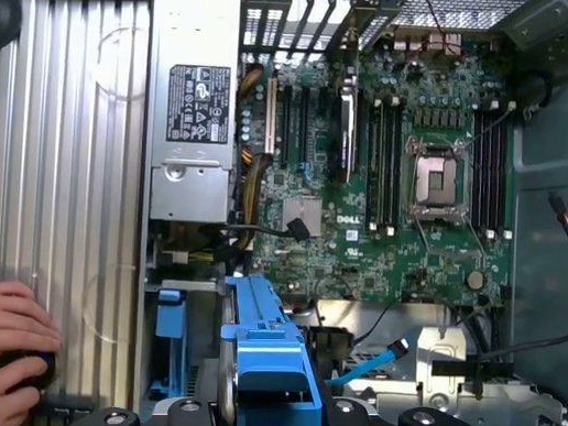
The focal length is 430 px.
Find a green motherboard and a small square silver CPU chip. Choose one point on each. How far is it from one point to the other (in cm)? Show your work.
Green motherboard: pixel (429, 140), depth ≈ 50.4 cm
Small square silver CPU chip: pixel (303, 208), depth ≈ 49.4 cm
Offset across the image ≈ 17.1 cm
Depth offset = 50.4 − 49.4 = 1.0 cm
Straight-line distance = √(offset across the image² + depth offset²) = √(17.1² + 1.0²) = 17.1 cm
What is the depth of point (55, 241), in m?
0.526
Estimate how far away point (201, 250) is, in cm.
44.0
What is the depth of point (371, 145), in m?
0.495
